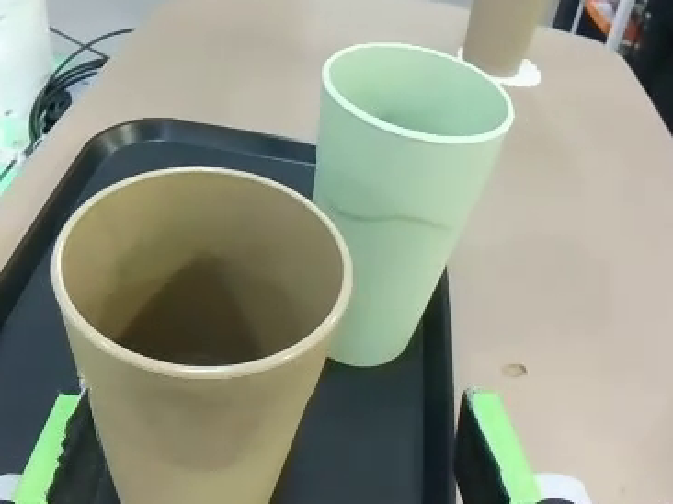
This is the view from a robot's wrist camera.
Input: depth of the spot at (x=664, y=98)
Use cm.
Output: Its depth is about 207.9 cm.
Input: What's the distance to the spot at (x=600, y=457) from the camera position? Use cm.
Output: The spot at (x=600, y=457) sits about 34.9 cm away.
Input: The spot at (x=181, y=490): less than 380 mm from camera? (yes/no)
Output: Yes.
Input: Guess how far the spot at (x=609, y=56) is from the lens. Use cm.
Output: 81.0 cm.
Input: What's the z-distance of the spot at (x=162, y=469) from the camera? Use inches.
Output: Depth: 7.9 in.
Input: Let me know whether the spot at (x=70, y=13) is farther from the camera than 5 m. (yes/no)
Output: No.
